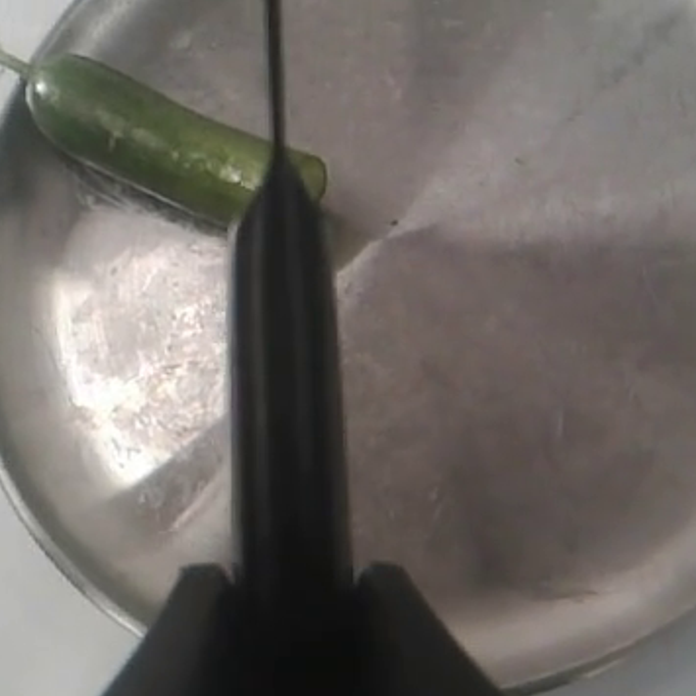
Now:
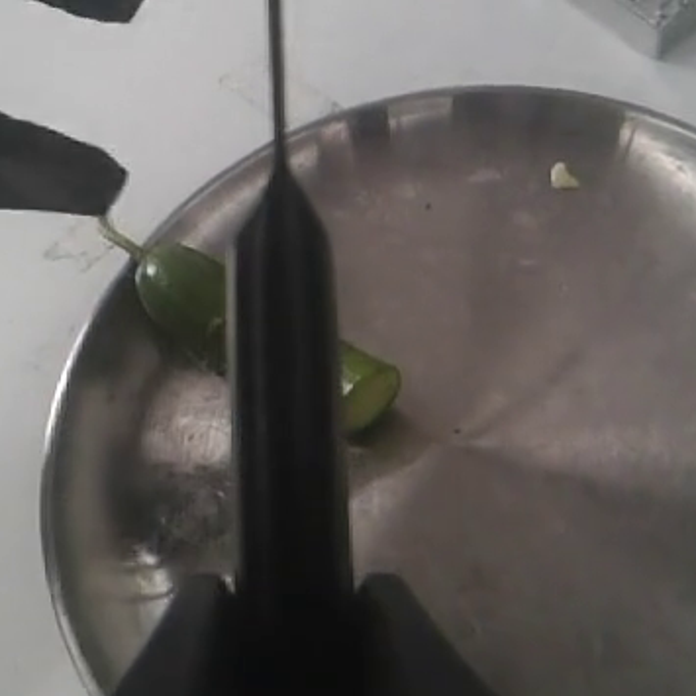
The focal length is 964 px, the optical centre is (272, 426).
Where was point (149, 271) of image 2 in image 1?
[40, 88]
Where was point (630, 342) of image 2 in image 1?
[572, 96]
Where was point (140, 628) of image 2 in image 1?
[86, 473]
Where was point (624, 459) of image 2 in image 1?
[575, 226]
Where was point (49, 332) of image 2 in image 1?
out of view
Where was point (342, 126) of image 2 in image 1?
out of view
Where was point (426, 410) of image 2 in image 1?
[359, 203]
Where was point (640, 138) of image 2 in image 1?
out of view
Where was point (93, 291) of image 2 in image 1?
out of view
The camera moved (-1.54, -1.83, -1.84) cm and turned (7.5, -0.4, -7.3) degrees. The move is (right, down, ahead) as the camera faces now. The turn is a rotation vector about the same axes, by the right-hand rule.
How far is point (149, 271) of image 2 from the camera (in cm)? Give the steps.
Match in image 1: (40, 88)
Lens distortion: small
Without the rotation = (40, 88) rotated by (-7.5, 0.4, 7.3) degrees = (91, 199)
Disparity in y = 199 - 271 = -72 px
Pixels from centre = 199 - 426 = -227 px
Depth = (focal length * move down - pixels from centre * move ahead) / disparity = (964 * (-1.83) - (-227) * (-1.84)) / (-72) = (-1764.12 - 417.68) / (-72) = -2181.8 / (-72) = 30.3 cm
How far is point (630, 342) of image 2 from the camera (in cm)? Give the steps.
Match in image 1: (572, 96)
Lens distortion: small
Without the rotation = (572, 96) rotated by (-7.5, 0.4, 7.3) degrees = (600, 270)
Disparity in y = 270 - 342 = -72 px
Pixels from centre = 270 - 426 = -156 px
Depth = (focal length * move down - pixels from centre * move ahead) / disparity = (964 * (-1.83) - (-156) * (-1.84)) / (-72) = (-1764.12 - 287.04) / (-72) = -2051.16 / (-72) = 28.5 cm
